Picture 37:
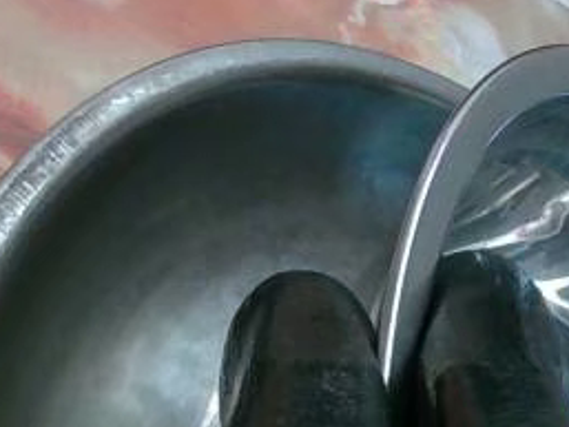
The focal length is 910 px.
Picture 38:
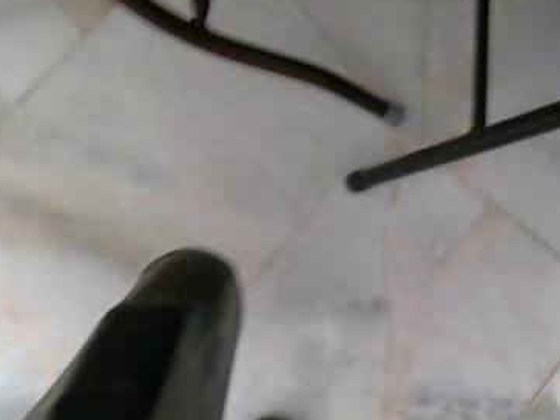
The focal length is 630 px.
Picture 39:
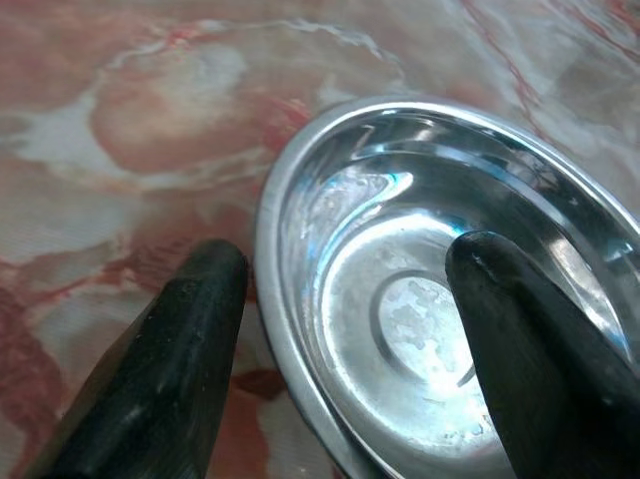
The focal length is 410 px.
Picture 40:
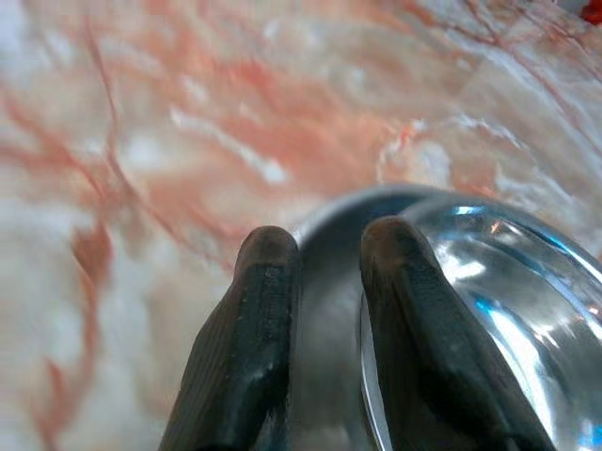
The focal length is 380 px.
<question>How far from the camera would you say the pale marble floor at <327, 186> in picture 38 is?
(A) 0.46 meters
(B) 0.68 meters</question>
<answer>B</answer>
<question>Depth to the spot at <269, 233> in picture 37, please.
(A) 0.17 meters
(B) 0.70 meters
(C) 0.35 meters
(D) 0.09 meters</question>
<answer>A</answer>
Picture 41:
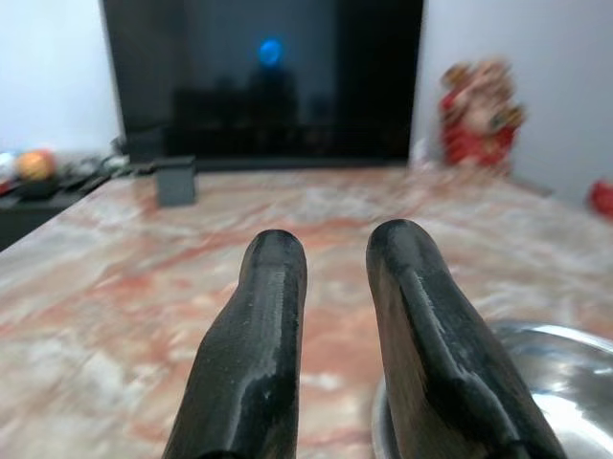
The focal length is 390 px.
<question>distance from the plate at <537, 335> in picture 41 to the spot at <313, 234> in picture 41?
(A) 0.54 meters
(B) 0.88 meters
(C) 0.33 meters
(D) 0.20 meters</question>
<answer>C</answer>
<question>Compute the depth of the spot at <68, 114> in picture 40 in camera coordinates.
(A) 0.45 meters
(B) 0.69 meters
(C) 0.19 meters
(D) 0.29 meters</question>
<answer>C</answer>
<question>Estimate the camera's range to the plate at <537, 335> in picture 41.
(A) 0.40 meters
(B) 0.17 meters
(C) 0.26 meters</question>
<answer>C</answer>
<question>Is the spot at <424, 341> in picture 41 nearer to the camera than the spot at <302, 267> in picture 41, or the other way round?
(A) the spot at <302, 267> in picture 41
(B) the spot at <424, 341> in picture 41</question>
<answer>B</answer>
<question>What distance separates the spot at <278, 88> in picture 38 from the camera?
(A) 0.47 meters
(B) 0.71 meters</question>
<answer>B</answer>
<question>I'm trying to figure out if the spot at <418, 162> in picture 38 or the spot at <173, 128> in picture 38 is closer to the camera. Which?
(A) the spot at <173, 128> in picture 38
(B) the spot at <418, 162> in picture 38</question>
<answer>B</answer>
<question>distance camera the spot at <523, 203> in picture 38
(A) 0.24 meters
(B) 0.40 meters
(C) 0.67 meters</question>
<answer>C</answer>
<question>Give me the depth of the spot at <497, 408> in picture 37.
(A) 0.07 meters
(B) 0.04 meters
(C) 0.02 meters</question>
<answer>A</answer>
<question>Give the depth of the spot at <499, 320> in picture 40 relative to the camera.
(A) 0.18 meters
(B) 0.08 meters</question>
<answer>A</answer>
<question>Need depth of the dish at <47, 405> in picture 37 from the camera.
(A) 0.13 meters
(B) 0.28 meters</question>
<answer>A</answer>
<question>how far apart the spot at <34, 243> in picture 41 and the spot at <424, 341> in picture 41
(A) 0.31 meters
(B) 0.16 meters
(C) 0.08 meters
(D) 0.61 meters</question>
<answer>D</answer>
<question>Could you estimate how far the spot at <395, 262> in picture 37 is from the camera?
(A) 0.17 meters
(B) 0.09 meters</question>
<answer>B</answer>
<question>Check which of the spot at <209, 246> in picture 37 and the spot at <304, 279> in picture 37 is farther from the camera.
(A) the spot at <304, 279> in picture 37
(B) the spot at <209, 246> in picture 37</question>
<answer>B</answer>
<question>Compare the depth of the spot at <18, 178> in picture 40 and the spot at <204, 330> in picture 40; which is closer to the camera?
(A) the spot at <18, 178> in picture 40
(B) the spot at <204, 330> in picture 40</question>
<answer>B</answer>
